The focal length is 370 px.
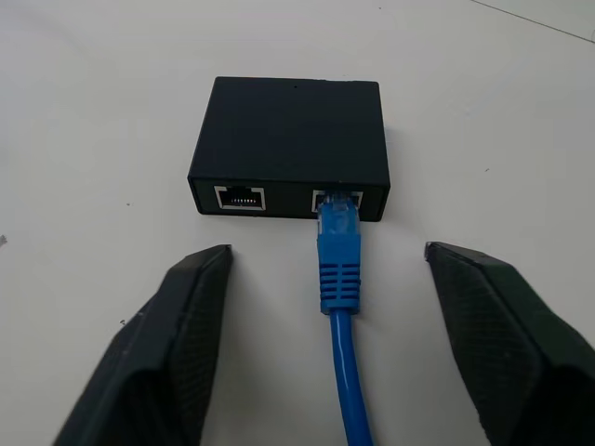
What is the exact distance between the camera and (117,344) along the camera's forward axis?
0.202ft

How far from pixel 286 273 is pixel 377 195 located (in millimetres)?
33

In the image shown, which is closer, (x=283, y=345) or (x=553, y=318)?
(x=553, y=318)

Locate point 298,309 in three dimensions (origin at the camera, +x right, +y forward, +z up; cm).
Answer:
(0.2, 9.6, -2.3)

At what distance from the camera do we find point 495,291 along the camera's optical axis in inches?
2.65

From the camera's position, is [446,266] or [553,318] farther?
[446,266]

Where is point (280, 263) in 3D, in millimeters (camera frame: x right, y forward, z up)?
(-4, 104, -11)

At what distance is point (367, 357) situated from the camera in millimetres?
89

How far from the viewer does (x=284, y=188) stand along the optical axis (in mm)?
100

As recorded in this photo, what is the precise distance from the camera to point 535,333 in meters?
0.059

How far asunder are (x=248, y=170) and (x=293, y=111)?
2.7cm

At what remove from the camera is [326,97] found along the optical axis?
0.383 feet

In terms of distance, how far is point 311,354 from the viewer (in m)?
0.089

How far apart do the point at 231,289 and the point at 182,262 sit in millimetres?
22

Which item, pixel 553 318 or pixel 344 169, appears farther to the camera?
pixel 344 169

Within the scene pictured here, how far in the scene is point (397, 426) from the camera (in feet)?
0.267

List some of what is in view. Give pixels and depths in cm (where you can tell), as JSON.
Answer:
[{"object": "blue Ethernet cable", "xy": [340, 260]}, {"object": "small black box", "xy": [293, 129], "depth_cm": 10.8}]

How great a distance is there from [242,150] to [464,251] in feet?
0.208
